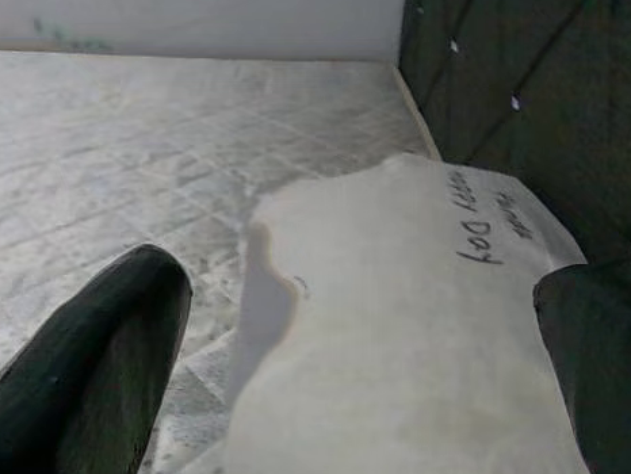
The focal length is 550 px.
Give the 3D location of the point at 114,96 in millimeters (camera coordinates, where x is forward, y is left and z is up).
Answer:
(1104, 402, 279)

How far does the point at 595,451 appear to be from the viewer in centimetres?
8.4

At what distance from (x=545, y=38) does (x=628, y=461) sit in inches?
23.00

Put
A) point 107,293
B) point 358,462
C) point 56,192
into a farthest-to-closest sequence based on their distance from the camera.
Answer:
point 56,192 → point 358,462 → point 107,293

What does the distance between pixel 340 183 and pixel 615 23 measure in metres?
0.28

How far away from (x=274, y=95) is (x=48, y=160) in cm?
45.6

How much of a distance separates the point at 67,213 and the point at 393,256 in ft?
1.74

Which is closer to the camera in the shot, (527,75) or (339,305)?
(339,305)

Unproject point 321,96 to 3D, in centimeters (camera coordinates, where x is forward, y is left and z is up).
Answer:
(112.9, -1.3, 28.5)

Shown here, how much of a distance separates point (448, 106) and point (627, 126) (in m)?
0.48

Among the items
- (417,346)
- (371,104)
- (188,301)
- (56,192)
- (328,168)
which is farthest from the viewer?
(371,104)

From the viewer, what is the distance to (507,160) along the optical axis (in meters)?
0.67

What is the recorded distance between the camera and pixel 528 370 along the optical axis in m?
0.32

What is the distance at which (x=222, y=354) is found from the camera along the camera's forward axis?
0.57 metres

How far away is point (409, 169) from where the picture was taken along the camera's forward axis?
1.805ft

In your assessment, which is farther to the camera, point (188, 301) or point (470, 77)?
point (470, 77)

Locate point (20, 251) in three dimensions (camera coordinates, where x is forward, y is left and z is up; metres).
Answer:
(0.685, 0.367, -0.018)

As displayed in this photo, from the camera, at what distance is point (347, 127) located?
3.325 feet

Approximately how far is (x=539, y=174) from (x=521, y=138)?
6.5cm

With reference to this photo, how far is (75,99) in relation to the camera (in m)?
1.08

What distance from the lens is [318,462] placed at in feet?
1.00

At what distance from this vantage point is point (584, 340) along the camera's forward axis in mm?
87

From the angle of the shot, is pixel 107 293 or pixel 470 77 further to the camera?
pixel 470 77
